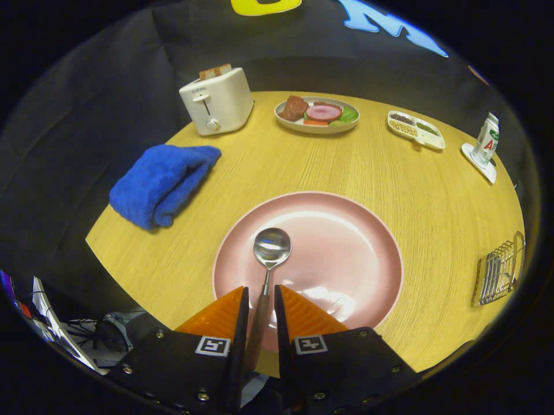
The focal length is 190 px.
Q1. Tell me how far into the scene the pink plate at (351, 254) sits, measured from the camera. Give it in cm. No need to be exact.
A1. 19cm.

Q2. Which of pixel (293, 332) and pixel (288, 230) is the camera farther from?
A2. Pixel (288, 230).

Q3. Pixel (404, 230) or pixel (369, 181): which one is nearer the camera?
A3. Pixel (404, 230).

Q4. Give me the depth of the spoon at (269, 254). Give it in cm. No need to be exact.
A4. 20cm.

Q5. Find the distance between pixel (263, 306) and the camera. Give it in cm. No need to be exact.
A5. 16cm.

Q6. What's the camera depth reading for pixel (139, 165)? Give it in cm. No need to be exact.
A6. 24cm.

